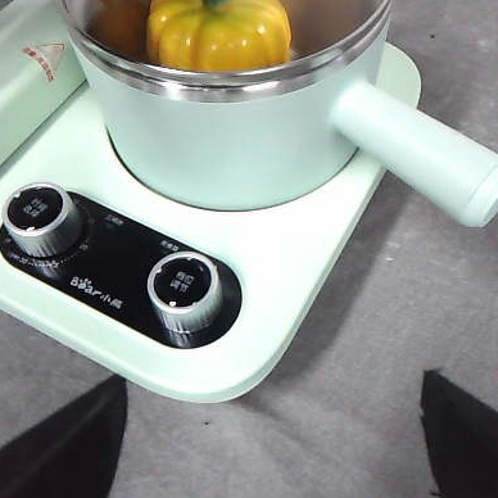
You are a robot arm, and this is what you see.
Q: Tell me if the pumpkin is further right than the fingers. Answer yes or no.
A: No.
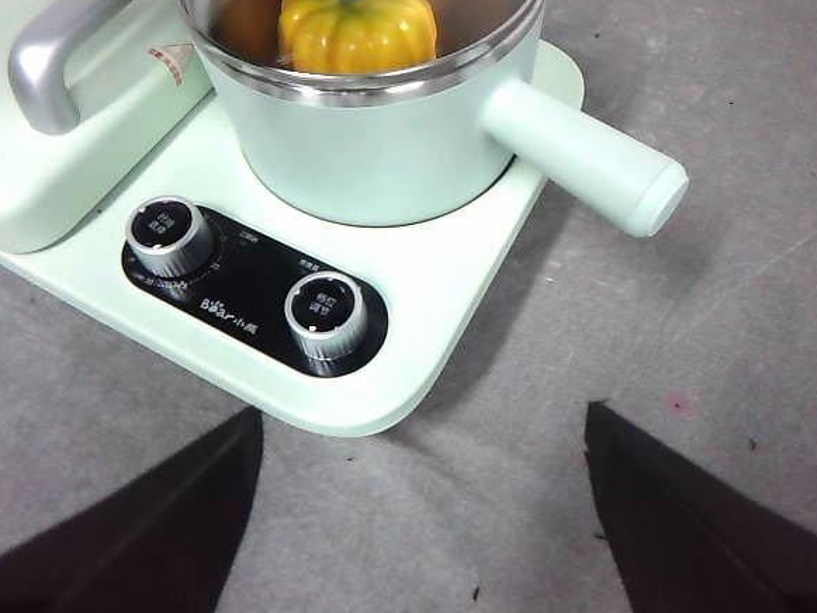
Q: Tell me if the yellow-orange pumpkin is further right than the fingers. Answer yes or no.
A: No.
